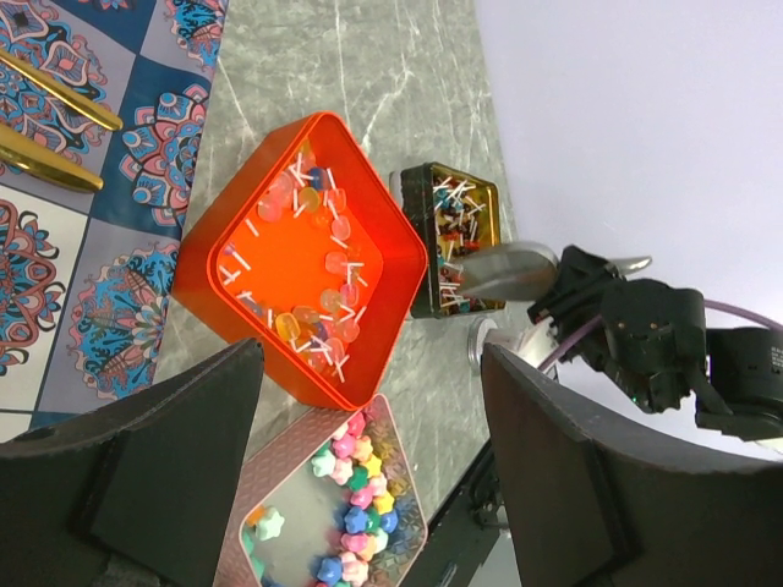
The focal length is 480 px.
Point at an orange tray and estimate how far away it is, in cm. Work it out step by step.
Location: (286, 253)
Opposite edges: (228, 184), (400, 326)
Size in the image = sqrt((400 - 228)^2 + (326 - 184)^2) = 223 px
True size ≈ 19.4 cm
Depth = focal length * true size / size in the image = 480 * 19.4 / 223 = 41.8 cm
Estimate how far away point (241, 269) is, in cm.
36.4
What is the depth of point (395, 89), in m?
0.557
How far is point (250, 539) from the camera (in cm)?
35.0
